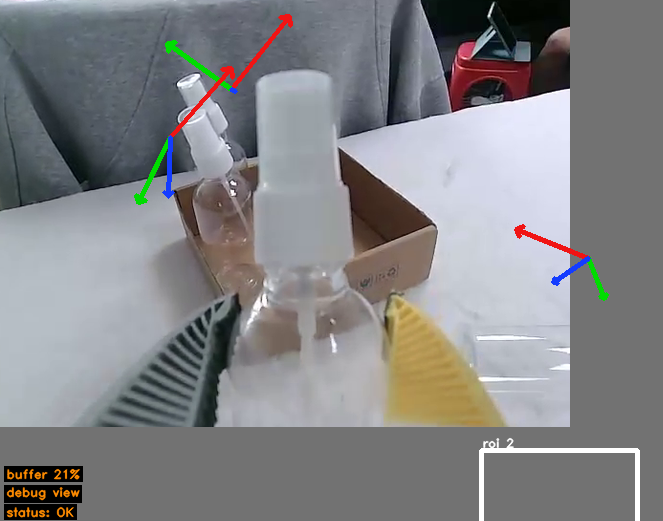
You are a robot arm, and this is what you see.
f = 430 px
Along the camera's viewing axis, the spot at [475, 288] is 14.7 inches out.
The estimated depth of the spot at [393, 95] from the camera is 24.6 inches.
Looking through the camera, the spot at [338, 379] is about 4.3 inches away.
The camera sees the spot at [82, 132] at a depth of 21.7 inches.
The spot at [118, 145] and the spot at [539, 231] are 19.5 inches apart.
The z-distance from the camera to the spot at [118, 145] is 22.1 inches.
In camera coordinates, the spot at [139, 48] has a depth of 19.2 inches.
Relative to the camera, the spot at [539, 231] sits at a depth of 16.6 inches.
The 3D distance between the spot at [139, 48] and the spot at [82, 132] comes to 5.5 inches.
